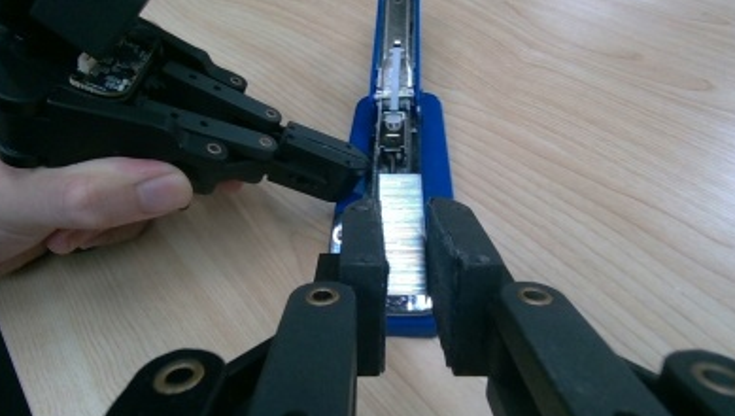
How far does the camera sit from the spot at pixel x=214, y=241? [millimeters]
About 204mm.
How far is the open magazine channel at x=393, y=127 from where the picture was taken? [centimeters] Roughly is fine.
About 19cm.
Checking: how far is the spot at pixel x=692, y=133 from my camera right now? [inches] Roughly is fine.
About 8in.
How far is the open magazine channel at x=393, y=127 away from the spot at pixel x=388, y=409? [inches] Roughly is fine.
About 5in.
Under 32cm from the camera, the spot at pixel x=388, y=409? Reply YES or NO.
YES.
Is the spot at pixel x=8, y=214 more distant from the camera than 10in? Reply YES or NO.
NO.
